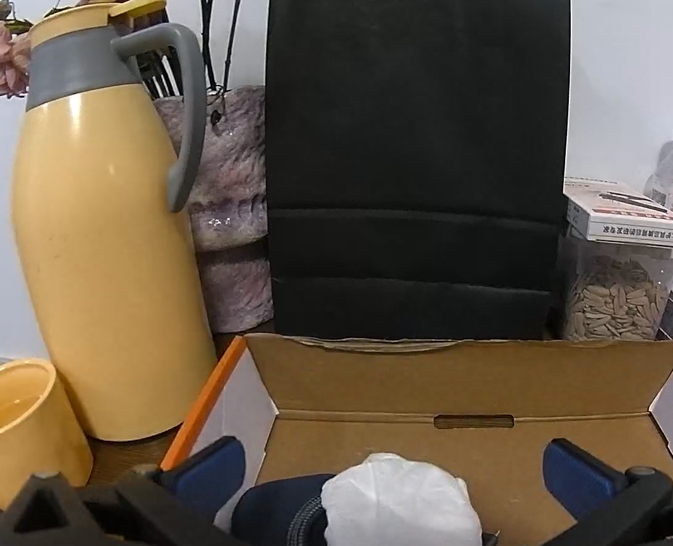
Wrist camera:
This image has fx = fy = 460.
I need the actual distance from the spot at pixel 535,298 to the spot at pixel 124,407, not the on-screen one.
34.4 centimeters

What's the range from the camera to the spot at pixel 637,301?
34.7 centimeters

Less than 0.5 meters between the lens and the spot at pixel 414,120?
yes

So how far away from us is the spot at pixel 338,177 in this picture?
38.4 centimeters

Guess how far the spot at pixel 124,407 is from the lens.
29.7 centimeters

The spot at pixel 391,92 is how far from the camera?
35.0 centimeters

